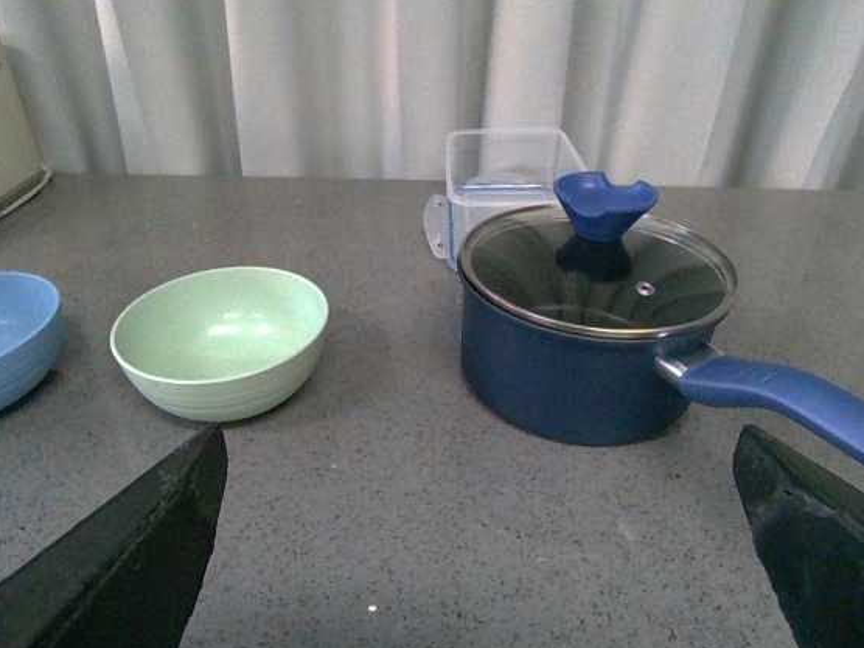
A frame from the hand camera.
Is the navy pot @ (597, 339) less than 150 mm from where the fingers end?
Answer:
No.
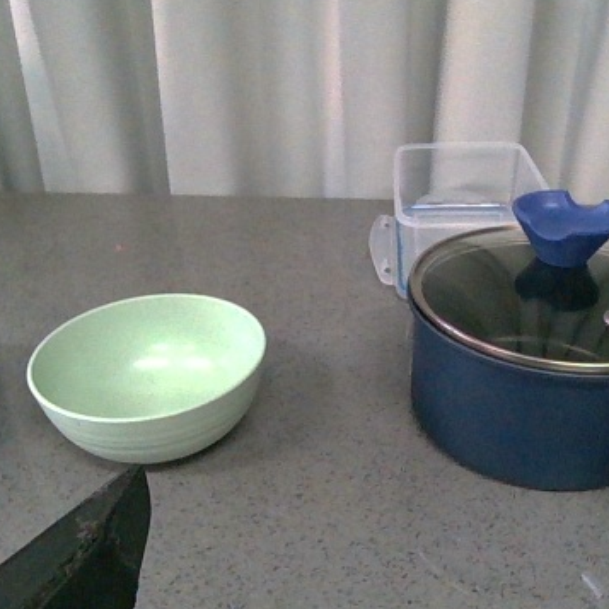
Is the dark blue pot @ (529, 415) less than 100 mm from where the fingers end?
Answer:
No.
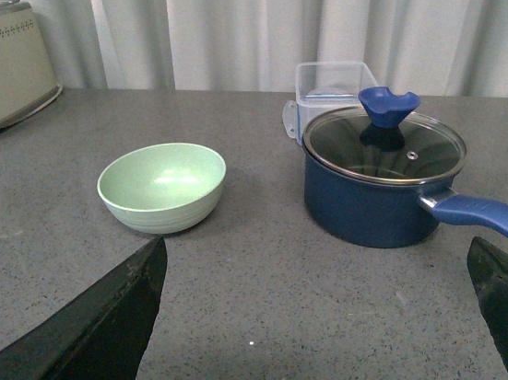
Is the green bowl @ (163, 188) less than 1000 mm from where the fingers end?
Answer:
Yes.
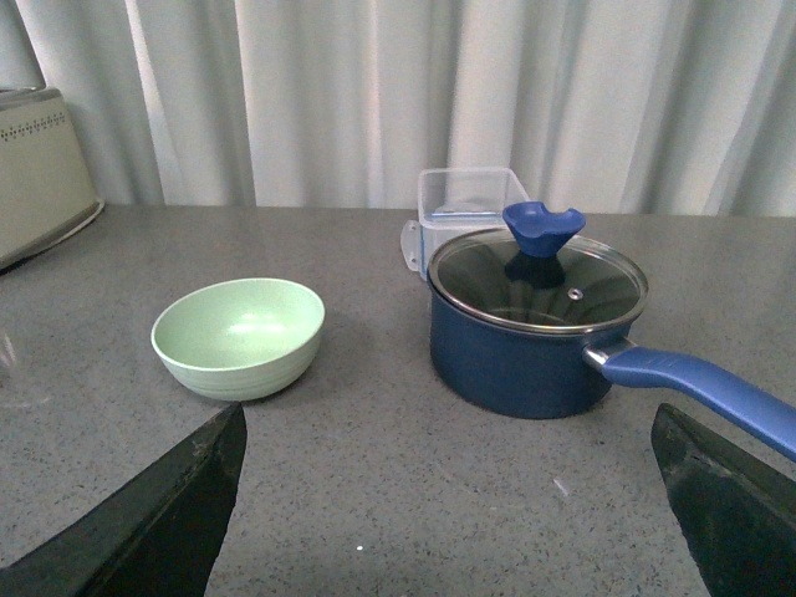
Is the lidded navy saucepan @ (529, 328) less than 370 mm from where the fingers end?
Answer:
Yes.
